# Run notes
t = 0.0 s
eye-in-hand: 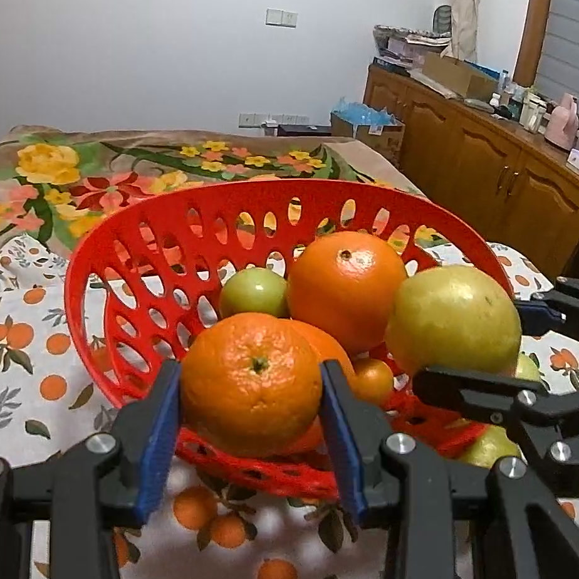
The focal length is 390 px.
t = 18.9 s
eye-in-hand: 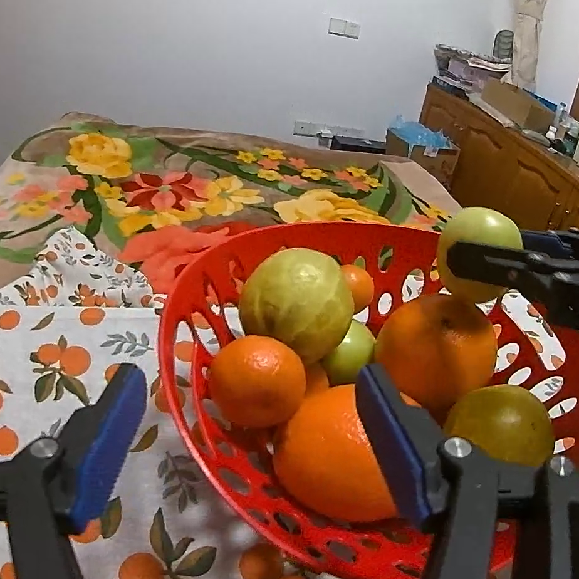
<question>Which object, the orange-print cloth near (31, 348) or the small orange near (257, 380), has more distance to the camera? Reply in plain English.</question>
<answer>Comparing how far the orange-print cloth near (31, 348) and the small orange near (257, 380) are from the camera, the farther is the orange-print cloth.</answer>
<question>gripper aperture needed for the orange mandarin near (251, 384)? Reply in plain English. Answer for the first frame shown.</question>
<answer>The orange mandarin near (251, 384) is approximately 3.9 cm in width.</answer>
